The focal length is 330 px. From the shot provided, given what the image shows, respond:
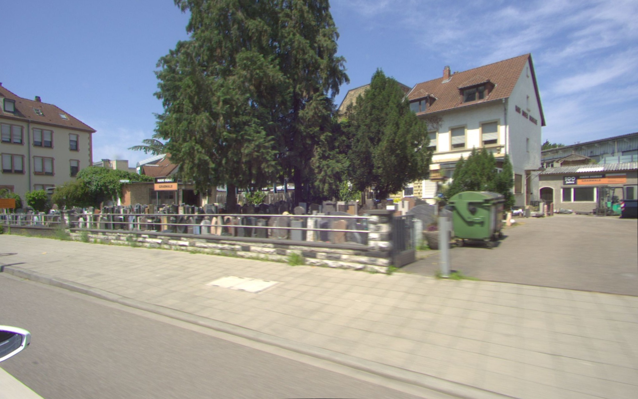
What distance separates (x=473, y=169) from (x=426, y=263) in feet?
33.6

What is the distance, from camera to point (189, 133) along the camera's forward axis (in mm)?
12731

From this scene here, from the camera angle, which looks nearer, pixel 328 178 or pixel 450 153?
pixel 328 178

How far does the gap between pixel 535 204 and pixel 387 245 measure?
2700cm

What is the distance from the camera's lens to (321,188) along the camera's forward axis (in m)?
17.3

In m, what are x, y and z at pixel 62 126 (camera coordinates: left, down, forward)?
(33.30, -9.86, 42.27)

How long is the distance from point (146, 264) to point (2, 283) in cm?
266

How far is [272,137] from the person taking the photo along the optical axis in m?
15.1

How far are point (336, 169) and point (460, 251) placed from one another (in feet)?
31.9

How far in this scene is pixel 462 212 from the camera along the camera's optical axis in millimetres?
8557

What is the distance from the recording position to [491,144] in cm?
2812

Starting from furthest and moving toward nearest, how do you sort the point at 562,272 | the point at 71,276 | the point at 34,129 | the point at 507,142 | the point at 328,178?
the point at 34,129 → the point at 507,142 → the point at 328,178 → the point at 71,276 → the point at 562,272

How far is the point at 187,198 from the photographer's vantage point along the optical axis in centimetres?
4156

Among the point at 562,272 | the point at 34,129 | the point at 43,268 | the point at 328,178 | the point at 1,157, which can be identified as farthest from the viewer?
the point at 34,129

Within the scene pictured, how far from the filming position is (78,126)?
44.1m

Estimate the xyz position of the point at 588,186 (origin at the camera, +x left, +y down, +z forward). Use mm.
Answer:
(-22752, -1550, 27601)

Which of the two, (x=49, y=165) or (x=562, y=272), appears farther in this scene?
(x=49, y=165)

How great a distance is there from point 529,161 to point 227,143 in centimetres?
2546

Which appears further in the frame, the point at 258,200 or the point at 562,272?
the point at 258,200

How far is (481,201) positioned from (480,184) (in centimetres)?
833

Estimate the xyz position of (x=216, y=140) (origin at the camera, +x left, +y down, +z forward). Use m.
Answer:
(4.08, -2.48, 12.95)

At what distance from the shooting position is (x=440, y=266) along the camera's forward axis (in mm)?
6450

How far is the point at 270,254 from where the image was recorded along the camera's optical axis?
7.61m
